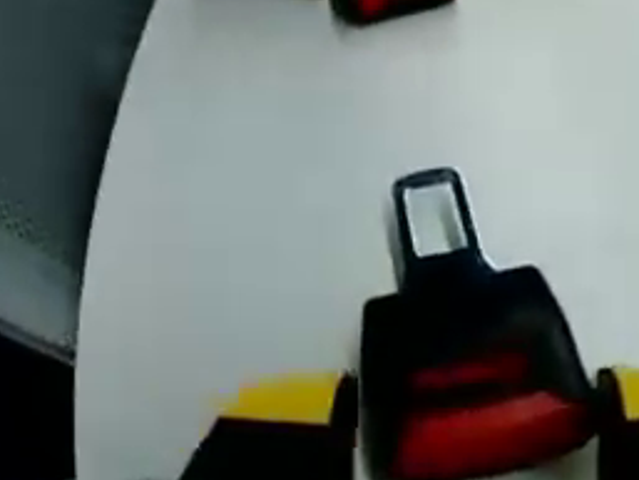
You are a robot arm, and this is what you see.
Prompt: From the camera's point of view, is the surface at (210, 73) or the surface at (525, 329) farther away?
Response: surface at (210, 73)

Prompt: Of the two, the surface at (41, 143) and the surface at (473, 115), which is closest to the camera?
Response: surface at (473, 115)

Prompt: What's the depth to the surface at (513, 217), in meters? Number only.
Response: 0.15

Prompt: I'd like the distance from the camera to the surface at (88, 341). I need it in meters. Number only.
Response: 0.17

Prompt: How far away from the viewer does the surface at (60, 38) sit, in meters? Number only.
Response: 0.25

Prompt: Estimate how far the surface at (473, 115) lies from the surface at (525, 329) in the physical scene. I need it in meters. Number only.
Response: 0.09

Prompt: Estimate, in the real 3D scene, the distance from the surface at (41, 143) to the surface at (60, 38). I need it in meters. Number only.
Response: 0.06

